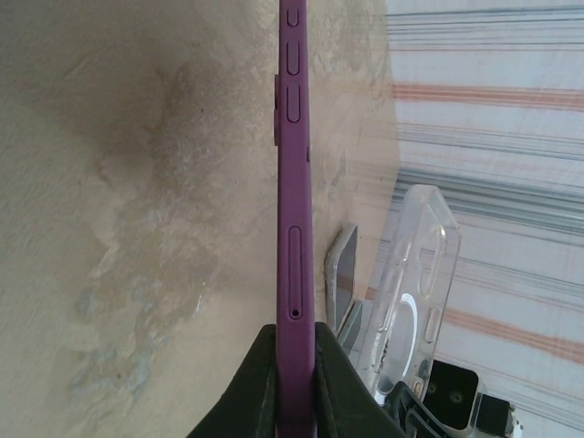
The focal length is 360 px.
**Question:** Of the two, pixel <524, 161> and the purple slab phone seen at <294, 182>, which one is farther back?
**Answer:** Pixel <524, 161>, it's more distant.

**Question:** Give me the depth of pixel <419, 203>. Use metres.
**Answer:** The camera is 0.176 meters from pixel <419, 203>.

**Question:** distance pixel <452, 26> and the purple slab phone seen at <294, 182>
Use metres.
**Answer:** Roughly 0.426 meters.

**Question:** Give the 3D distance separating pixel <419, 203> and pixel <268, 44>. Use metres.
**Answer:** About 0.121 meters.

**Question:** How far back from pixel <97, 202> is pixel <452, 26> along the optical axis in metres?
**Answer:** By about 0.280 meters.

